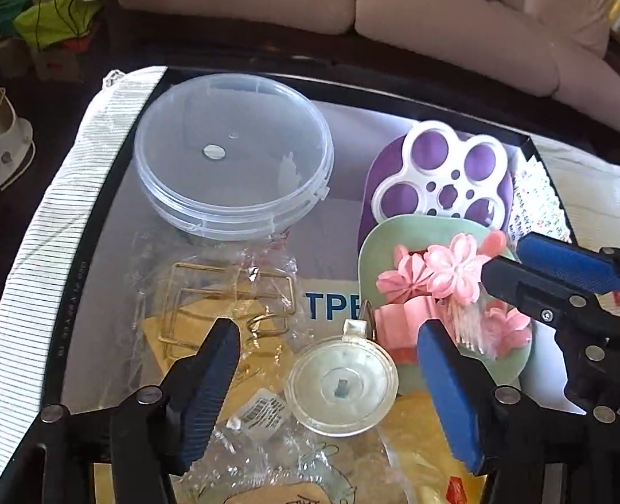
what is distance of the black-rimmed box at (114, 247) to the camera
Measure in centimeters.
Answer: 15.8 cm
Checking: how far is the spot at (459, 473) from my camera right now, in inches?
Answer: 5.2 in
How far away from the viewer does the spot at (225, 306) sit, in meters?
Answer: 0.164 m
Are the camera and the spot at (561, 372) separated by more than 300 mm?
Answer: no
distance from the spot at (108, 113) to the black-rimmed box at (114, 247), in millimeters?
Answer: 247 mm
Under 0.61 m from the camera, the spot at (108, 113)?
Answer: yes
